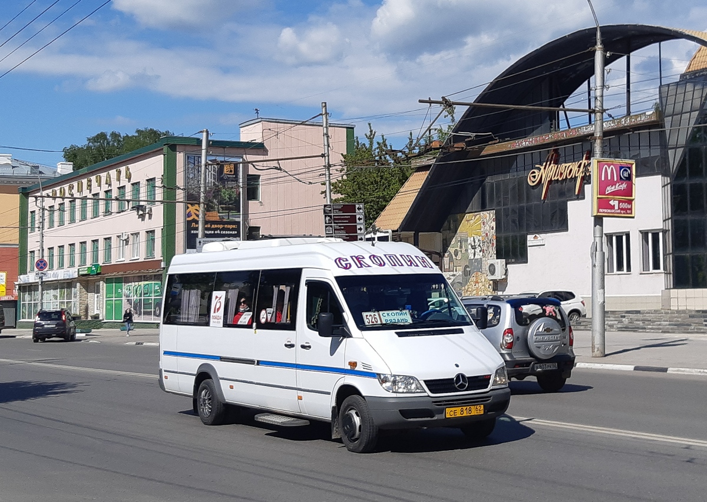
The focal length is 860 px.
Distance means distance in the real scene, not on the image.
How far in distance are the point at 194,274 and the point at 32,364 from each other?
48.7ft

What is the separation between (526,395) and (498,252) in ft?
98.9

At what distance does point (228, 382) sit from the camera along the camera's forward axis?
11492mm

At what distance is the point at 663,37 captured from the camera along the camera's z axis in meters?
36.9

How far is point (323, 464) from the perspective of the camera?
28.9ft

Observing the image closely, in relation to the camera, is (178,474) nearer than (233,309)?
Yes

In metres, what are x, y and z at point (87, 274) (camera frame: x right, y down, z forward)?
(-19.43, 1.74, 62.75)

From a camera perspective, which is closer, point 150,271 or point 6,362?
point 6,362

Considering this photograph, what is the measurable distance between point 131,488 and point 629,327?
30.6 m

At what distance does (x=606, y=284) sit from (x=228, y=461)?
31868 millimetres

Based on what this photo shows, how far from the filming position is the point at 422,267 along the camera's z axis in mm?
10453

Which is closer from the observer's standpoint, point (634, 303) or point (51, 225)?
point (634, 303)

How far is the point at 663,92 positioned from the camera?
36.1 m

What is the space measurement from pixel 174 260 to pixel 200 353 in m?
1.97

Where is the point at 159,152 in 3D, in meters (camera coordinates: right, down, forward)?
(-12.28, -6.22, 54.50)

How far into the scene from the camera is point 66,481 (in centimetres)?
832

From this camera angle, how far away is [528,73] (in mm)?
41594

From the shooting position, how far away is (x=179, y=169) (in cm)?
5372

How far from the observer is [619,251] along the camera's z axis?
38500mm

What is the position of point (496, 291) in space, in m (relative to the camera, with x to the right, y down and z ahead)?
(7.46, 2.11, 44.84)

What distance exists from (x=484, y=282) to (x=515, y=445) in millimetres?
36215

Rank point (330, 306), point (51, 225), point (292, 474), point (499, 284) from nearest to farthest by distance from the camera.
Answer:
point (292, 474), point (330, 306), point (499, 284), point (51, 225)

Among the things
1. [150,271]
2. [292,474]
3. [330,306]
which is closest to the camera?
[292,474]
